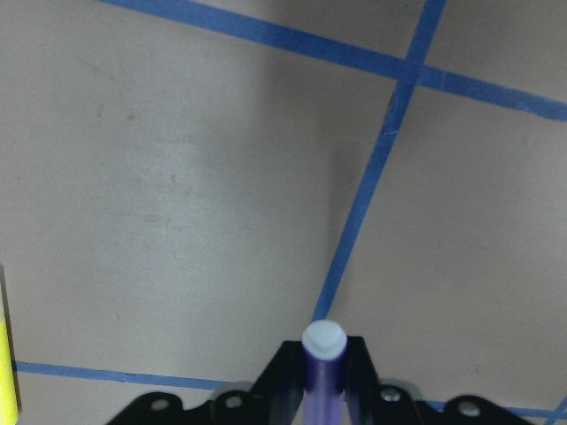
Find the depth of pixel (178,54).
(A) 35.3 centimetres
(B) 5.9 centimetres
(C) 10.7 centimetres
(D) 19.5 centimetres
D
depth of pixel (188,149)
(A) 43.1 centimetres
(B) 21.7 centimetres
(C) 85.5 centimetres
B
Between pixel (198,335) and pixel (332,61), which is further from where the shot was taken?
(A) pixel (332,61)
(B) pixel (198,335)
B
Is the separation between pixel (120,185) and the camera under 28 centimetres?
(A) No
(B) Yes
B
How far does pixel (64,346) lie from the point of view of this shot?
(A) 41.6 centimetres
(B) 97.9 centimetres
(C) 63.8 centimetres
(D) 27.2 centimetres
D
